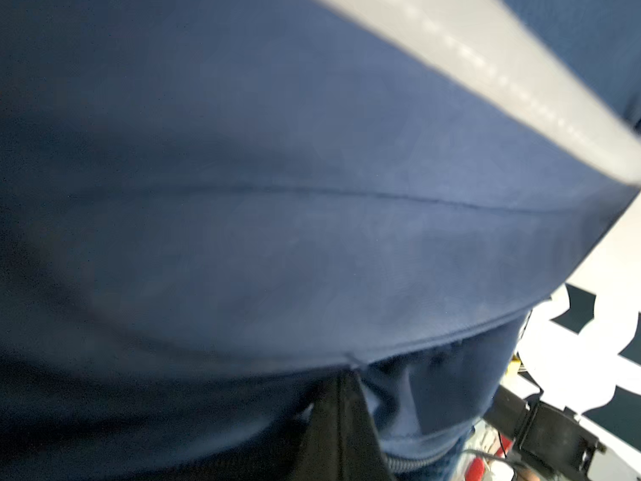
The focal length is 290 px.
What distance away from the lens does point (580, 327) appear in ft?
2.016

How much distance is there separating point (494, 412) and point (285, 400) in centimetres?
51.2

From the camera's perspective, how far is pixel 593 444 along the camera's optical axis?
367 millimetres

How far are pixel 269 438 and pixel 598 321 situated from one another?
2.617 feet

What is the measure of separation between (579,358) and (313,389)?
2.675ft

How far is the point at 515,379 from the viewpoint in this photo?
73.2 cm

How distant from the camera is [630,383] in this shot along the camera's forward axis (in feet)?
1.847

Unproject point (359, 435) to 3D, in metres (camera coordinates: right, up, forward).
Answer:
(0.009, -0.042, 0.067)

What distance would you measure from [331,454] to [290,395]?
0.085 feet

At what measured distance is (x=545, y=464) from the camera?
1.273 ft

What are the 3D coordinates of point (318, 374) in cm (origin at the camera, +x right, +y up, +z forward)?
(0.0, -3.8, 8.9)

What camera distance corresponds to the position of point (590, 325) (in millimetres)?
601

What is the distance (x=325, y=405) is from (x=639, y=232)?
30.13 inches

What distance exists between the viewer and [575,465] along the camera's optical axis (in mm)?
363

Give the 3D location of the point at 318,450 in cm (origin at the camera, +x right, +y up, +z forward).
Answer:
(0.0, -4.3, 6.4)

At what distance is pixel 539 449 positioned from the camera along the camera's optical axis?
392 millimetres

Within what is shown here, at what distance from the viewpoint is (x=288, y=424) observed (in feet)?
0.281
